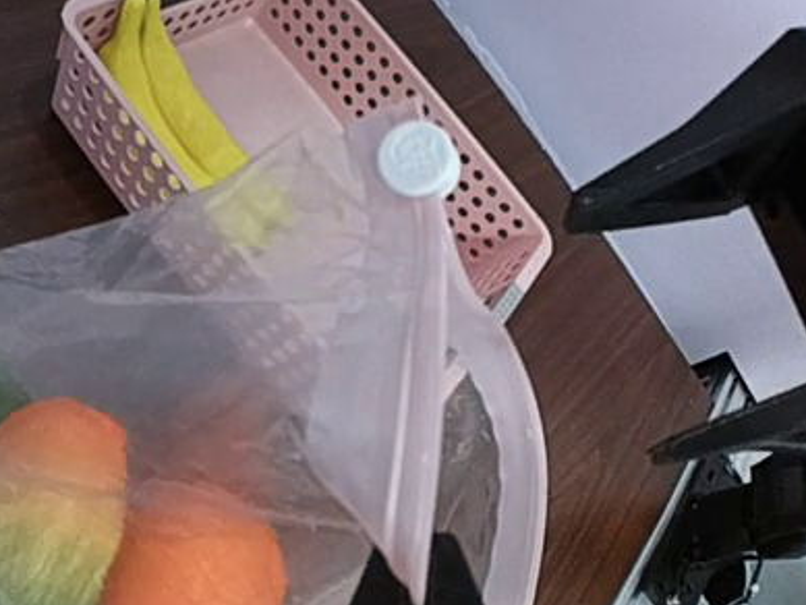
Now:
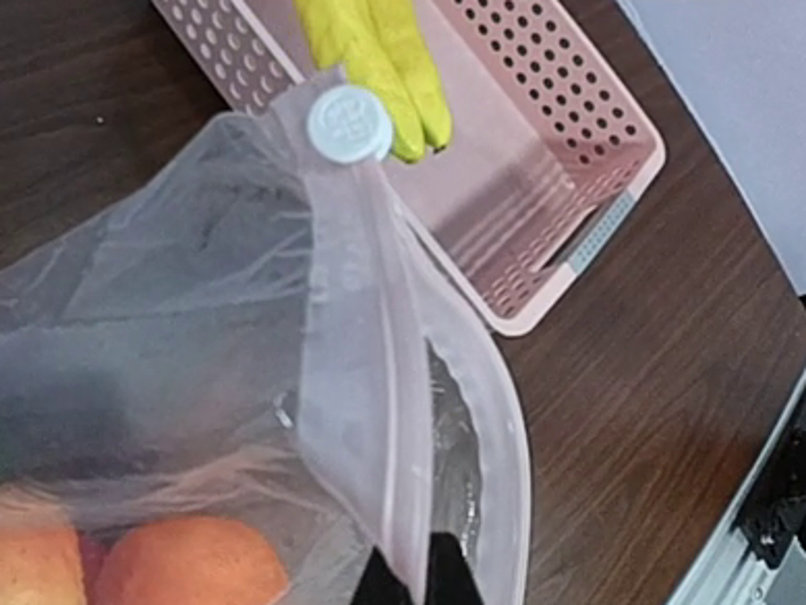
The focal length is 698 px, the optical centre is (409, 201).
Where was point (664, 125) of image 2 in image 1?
[548, 212]
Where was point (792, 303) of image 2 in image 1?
[684, 373]
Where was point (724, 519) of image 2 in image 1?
[626, 585]
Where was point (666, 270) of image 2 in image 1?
[553, 348]
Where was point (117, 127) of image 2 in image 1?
[12, 220]
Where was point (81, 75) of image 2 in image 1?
out of view
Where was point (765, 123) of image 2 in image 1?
hidden
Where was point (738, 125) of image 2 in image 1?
hidden
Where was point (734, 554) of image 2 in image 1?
out of view
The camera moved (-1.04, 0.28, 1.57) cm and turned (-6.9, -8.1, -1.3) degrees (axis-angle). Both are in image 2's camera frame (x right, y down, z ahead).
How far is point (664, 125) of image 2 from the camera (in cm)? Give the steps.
Same point in image 1: (548, 212)
Lens distortion: too large to triangulate
Depth by eye: about 60.1 cm
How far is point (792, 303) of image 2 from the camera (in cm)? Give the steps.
Same point in image 1: (684, 373)
Lens distortion: too large to triangulate
Depth by eye: about 61.3 cm
